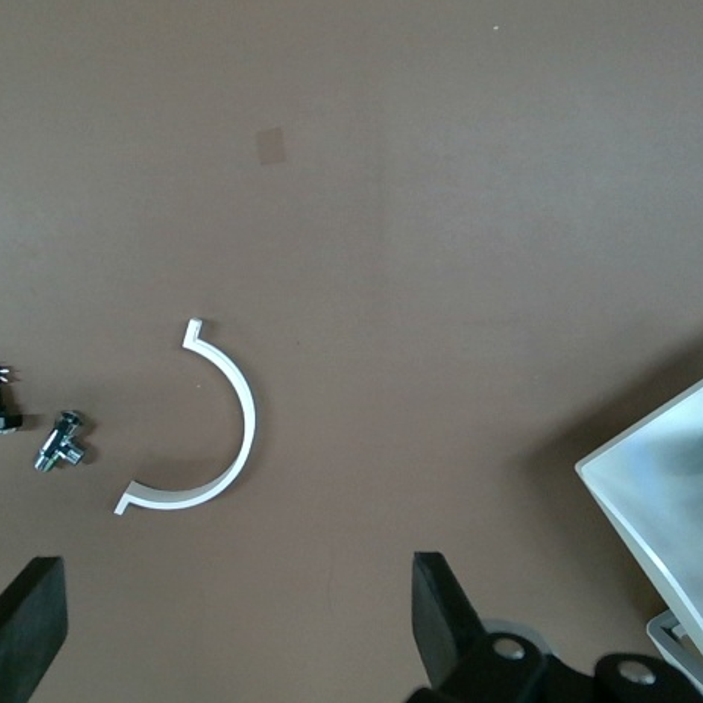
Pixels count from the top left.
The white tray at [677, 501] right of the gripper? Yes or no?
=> Yes.
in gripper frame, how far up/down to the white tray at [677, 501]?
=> Shift 0.089 m down.
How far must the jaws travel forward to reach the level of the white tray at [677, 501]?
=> The white tray at [677, 501] is 0.295 m ahead.
